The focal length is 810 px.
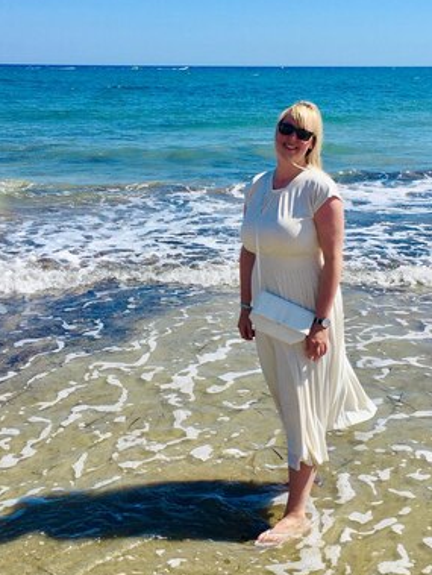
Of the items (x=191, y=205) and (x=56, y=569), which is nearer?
(x=56, y=569)

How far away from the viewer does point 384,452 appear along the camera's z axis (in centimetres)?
571

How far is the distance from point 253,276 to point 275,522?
1516mm

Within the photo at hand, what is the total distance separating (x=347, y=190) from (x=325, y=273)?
15700 mm

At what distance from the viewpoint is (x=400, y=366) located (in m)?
7.34

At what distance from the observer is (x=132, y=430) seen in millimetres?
6157

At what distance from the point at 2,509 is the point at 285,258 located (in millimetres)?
2384

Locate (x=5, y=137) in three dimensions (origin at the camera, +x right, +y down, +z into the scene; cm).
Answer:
(-844, -602, 3226)

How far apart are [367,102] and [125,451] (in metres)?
56.7

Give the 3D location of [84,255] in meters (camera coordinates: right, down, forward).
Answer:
(-1.98, -0.48, 12.16)

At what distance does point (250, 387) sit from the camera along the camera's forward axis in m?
6.95

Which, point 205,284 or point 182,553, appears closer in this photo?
point 182,553

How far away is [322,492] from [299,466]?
0.75m

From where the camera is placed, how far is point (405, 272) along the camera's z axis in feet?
34.8

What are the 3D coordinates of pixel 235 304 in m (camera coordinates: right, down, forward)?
(0.23, 0.19, 9.46)

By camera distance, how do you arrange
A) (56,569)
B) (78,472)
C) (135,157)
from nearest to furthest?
(56,569)
(78,472)
(135,157)

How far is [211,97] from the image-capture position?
6300 centimetres

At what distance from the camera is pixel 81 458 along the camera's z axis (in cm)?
571

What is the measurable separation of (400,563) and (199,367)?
332cm

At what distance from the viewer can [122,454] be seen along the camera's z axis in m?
5.77

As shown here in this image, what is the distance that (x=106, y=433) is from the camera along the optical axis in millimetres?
6110

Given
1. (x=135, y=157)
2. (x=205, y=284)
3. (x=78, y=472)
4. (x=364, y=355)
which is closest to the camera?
(x=78, y=472)

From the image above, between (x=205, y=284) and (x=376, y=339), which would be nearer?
(x=376, y=339)
